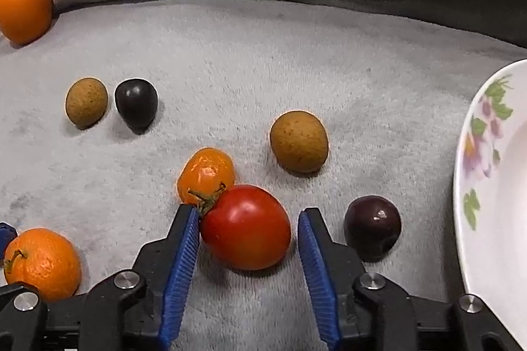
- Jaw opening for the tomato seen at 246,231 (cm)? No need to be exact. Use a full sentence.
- For the tomato seen at 246,231, the width is 3 centimeters.
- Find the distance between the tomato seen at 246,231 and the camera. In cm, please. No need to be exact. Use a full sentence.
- The distance from the camera to the tomato seen at 246,231 is 11 centimeters.
